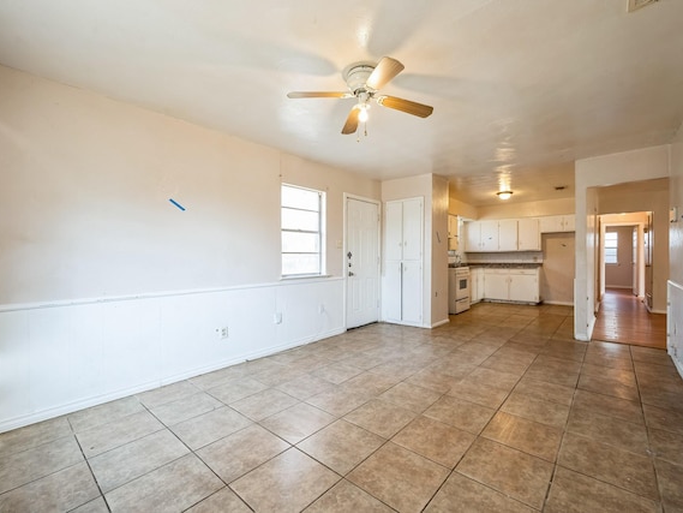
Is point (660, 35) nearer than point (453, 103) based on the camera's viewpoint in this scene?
Yes

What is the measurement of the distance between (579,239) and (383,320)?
3236mm

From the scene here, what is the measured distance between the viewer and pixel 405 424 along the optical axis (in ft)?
7.21

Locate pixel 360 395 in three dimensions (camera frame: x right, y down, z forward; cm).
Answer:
(18, 121, 267)

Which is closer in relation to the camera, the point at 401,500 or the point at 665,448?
the point at 401,500

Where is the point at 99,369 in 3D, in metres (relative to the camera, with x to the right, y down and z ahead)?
(-2.01, 0.94, 2.67)

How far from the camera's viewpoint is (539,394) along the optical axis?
2.58 m

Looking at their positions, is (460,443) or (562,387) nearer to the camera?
(460,443)

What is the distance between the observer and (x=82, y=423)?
2.37 meters

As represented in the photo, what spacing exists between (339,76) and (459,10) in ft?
3.01

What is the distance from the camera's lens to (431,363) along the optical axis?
3405 mm

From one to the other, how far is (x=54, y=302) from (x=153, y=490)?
1716mm

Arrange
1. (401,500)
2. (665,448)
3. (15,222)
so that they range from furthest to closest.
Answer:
(15,222) > (665,448) > (401,500)

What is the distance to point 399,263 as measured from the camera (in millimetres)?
5344

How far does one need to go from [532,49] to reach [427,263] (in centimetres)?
338

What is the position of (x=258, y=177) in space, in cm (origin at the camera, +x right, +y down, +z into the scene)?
(-99, -96, 379)

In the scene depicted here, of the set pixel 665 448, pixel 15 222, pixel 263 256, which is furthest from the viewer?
pixel 263 256

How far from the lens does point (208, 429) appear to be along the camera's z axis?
2.24 m

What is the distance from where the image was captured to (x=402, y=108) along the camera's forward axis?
7.33 feet

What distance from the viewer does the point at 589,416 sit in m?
2.22

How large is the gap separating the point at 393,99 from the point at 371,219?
3285mm

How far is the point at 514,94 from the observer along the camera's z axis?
8.17ft

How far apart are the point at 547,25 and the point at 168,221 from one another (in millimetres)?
3322
